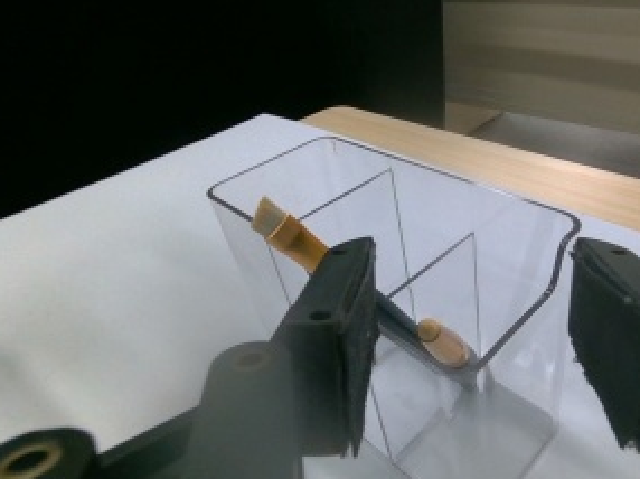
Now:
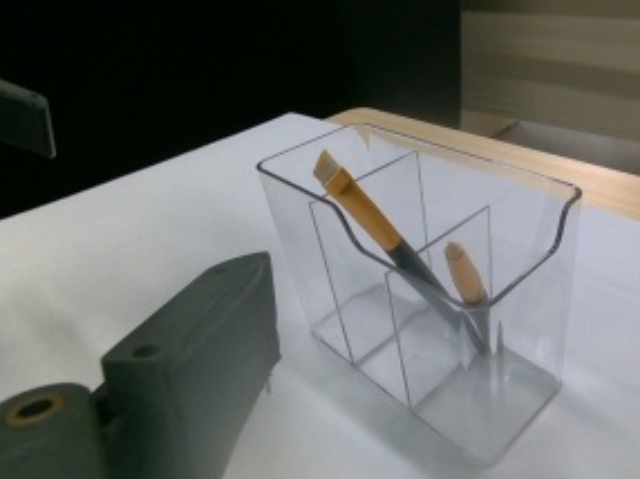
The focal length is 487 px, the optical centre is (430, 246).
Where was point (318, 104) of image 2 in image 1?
[297, 101]
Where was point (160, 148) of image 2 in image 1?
[129, 152]
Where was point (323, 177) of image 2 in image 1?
[265, 230]
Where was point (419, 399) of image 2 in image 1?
[400, 448]
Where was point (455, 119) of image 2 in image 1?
[438, 114]
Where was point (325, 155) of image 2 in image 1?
[266, 203]
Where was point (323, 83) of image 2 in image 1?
[301, 79]
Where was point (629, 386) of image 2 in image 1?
hidden
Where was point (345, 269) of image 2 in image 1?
hidden
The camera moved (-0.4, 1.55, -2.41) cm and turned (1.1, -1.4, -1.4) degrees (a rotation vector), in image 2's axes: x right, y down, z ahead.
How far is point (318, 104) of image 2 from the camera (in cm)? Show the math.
Same point in image 1: (297, 101)
Lens distortion: small
With the camera's turn undone = (297, 101) rotated by (-1.1, 1.4, 1.4) degrees = (314, 109)
Disparity in y = 109 - 104 = 5 px, too small to triangulate
Depth ≈ 99.3 cm
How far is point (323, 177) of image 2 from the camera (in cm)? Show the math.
Same point in image 1: (265, 230)
Lens distortion: small
With the camera's turn undone = (265, 230) rotated by (-1.1, 1.4, 1.4) degrees = (279, 236)
Disparity in y = 236 - 177 = 59 px
Pixels from centre = 236 - 246 = -10 px
Depth = (focal length × move down - pixels from centre × move ahead) / disparity = (487 × 1.55 - (-10) × (-2.41)) / 59 = (754.85 - 24.1) / 59 = 730.75 / 59 = 12.4 cm
